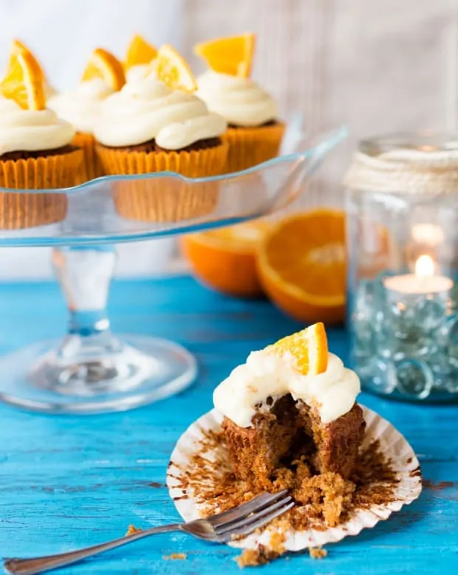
distance from camera to the paper cupcake liner seen at (304, 536)? Answer: In this image, the depth of the paper cupcake liner seen at (304, 536) is roughly 53 centimetres.
How much does the paper cupcake liner seen at (304, 536) measure along its longest side? Answer: The estimated length of the paper cupcake liner seen at (304, 536) is 12 centimetres.
Give me the longest visible dimension of the white frosting swirl seen at (284, 382). Answer: Based on the photo, the length of the white frosting swirl seen at (284, 382) is estimated at 7 centimetres.
Please report the distance between the lens and the white frosting swirl seen at (284, 382). Answer: The depth of the white frosting swirl seen at (284, 382) is 57 centimetres.
Camera-to-lit tea light candle seen at (419, 280) range? Answer: Judging by eye, the lit tea light candle seen at (419, 280) is 68 centimetres from the camera.
How long would a straight line from the lit tea light candle seen at (419, 280) to the paper cupcake liner seen at (304, 536) be? Answer: The Euclidean distance from the lit tea light candle seen at (419, 280) to the paper cupcake liner seen at (304, 536) measures 20 centimetres.
